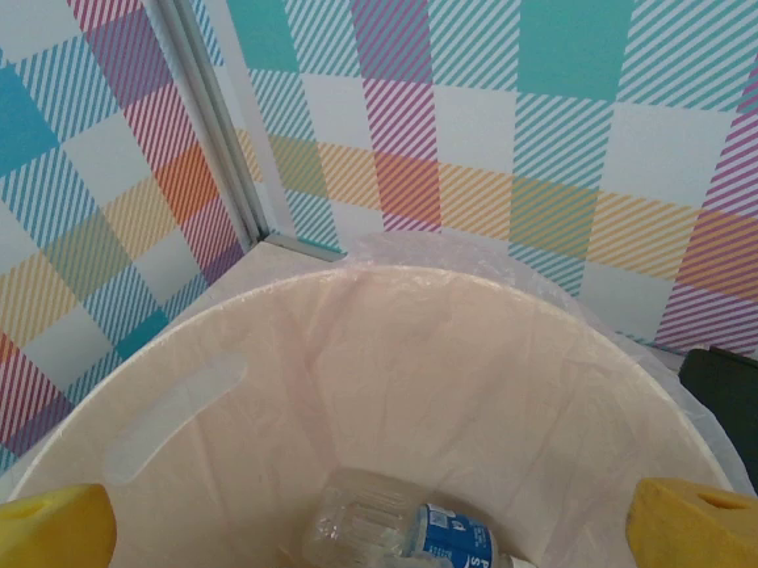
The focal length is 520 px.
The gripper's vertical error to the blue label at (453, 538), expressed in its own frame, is 20.8 centimeters down.
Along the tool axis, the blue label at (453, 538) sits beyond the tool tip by 17.1 centimeters.
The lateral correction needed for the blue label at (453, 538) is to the right.
